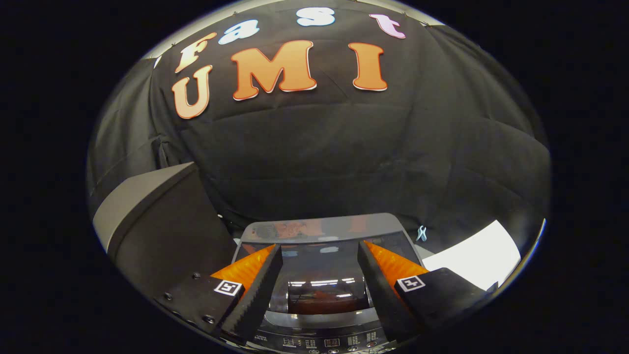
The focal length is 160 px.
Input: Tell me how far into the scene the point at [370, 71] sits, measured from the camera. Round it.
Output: 51 centimeters
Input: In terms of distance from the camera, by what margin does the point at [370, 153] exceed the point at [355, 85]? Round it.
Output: 17 centimeters
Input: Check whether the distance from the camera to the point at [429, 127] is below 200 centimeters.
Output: Yes
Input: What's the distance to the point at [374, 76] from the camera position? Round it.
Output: 53 centimeters
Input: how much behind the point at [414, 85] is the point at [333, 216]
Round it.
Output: 42 centimeters
